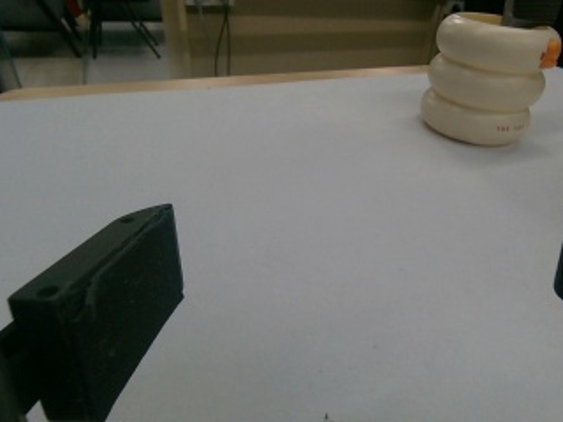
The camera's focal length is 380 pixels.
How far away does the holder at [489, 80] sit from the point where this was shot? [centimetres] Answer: 31.5 centimeters
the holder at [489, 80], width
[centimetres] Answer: 9.7 centimeters
